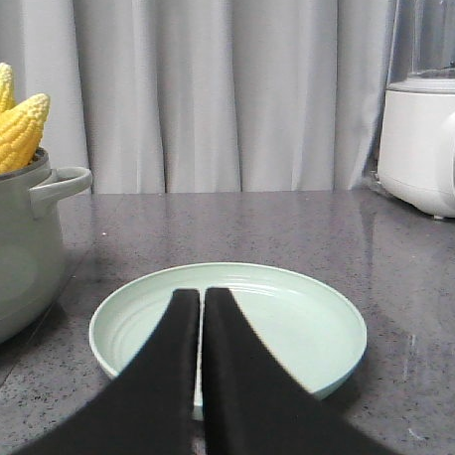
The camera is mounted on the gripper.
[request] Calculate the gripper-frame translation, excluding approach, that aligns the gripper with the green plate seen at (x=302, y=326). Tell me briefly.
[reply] 8.0 cm to the right and 15.8 cm down, roughly.
